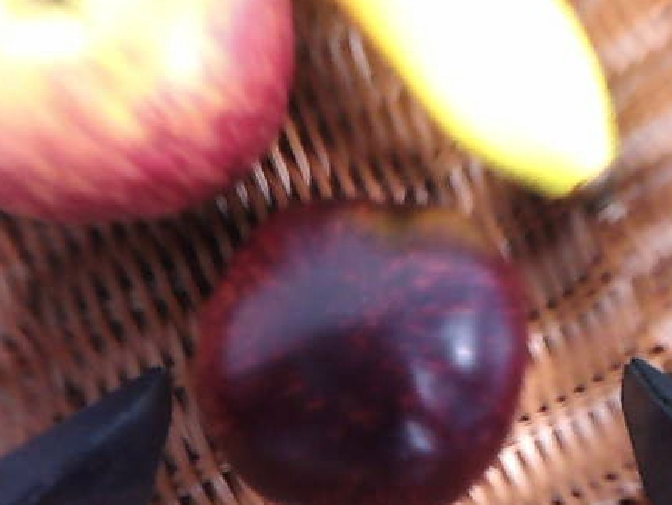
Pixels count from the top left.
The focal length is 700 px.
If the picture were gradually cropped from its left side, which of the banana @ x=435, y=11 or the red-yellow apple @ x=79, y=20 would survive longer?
The banana

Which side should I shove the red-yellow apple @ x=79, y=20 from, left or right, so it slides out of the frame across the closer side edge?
Right

